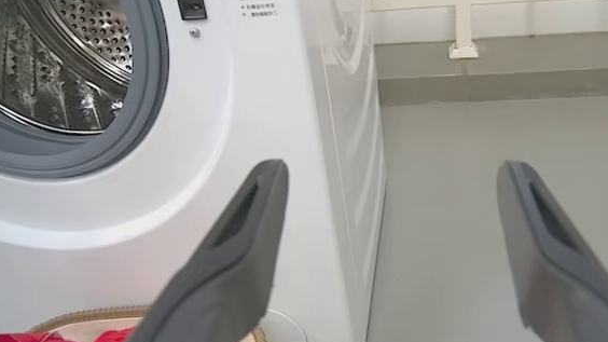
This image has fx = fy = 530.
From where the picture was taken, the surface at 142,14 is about 0.46 metres away.
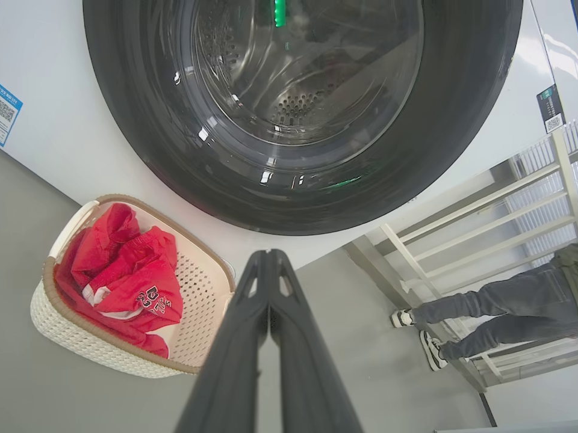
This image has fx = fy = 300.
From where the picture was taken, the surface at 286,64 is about 0.40 metres away.
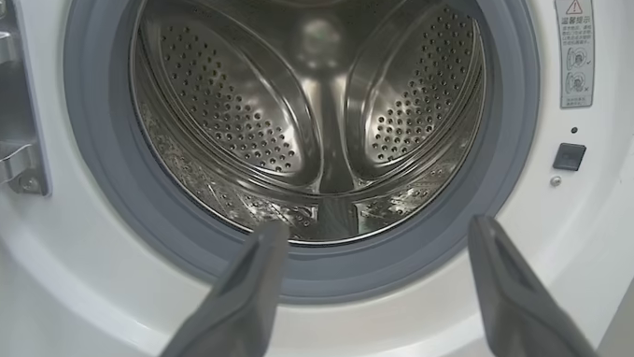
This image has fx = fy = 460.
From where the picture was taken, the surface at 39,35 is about 0.30 metres away.
